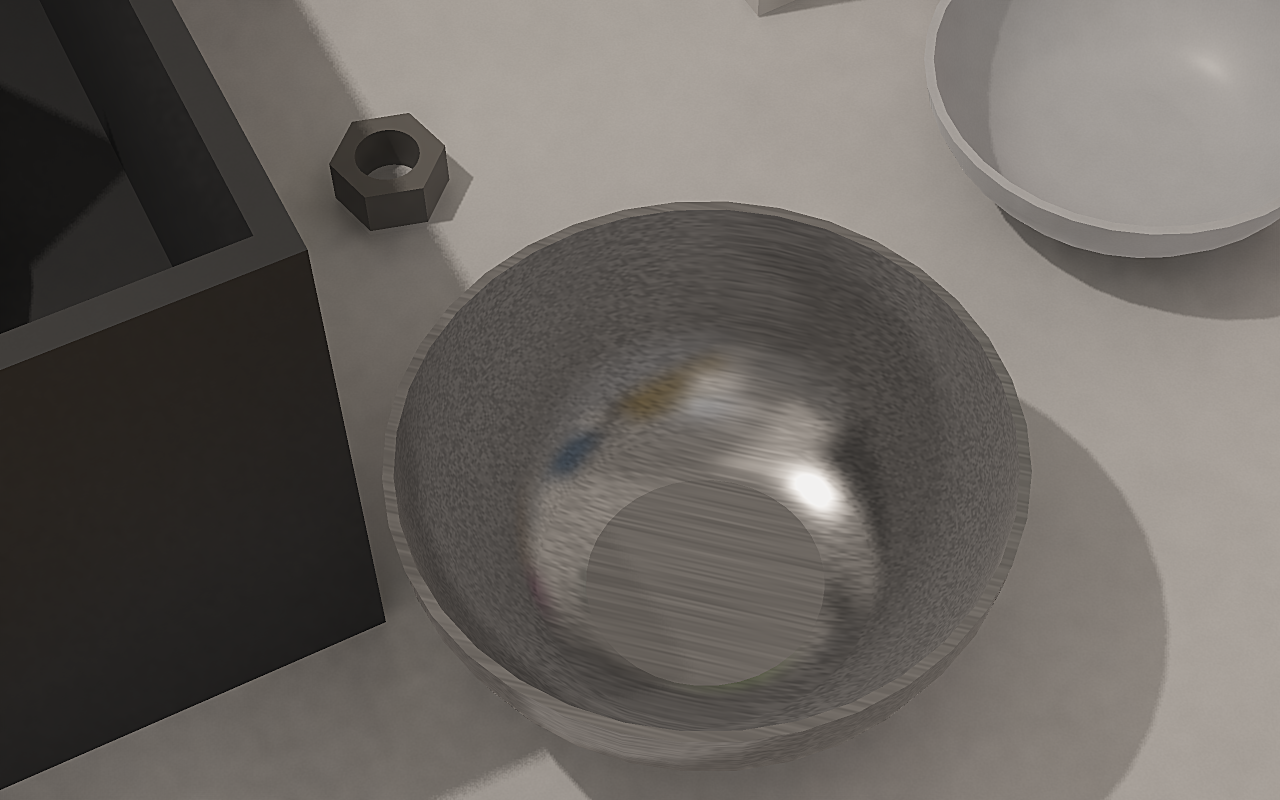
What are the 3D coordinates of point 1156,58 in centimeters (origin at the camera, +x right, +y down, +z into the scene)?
(17.0, -11.2, 80.0)

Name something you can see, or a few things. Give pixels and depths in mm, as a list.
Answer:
- nut (382, 150): 782 mm

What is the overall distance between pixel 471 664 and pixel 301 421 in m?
0.07

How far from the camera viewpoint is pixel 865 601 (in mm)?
684

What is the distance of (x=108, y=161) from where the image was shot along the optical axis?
0.79m

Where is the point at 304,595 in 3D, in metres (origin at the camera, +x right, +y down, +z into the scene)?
(-0.091, 0.053, 0.661)

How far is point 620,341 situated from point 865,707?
0.16m

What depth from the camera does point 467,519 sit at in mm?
679

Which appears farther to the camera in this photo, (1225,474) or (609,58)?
(609,58)

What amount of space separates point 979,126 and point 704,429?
0.477 feet

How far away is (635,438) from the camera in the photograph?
28.13 inches

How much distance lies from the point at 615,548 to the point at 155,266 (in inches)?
7.07

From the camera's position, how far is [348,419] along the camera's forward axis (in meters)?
0.73

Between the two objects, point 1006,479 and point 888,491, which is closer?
point 1006,479

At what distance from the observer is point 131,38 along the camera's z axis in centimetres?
62.4

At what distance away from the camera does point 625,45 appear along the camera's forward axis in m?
0.82

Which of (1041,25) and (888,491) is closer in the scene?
(888,491)

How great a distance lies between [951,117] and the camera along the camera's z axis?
2.509ft
